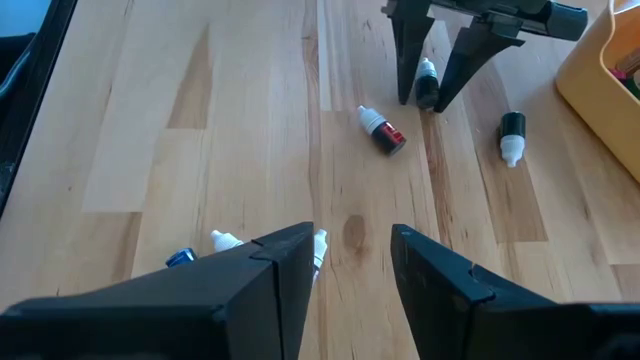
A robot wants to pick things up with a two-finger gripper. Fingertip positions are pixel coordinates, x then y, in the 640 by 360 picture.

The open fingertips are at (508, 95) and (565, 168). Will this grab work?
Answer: No

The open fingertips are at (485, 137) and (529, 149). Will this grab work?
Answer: Yes

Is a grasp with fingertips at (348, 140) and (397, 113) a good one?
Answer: Yes

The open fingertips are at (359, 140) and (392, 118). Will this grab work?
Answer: Yes

